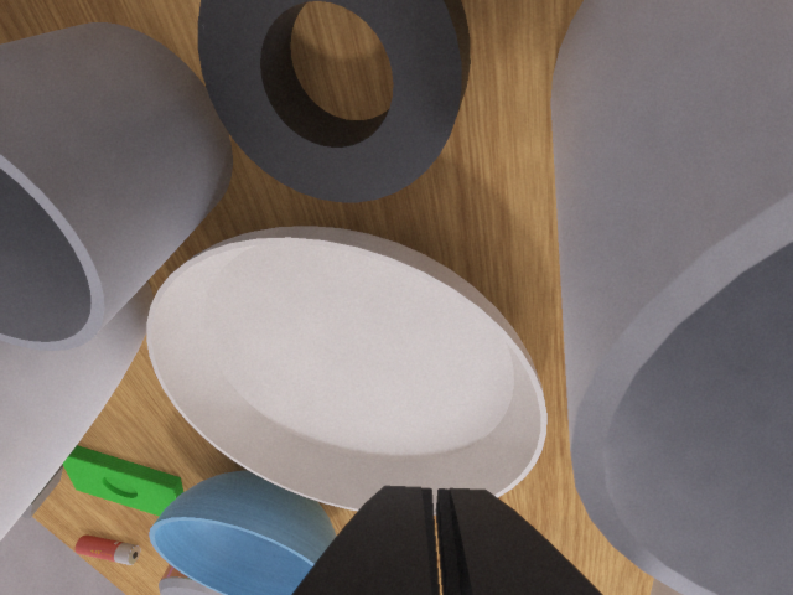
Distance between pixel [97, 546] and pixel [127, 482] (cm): 14
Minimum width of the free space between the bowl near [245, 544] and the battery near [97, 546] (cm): 14
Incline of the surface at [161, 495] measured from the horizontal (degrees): 0
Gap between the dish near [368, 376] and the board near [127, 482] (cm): 11
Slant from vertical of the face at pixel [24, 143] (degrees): 1
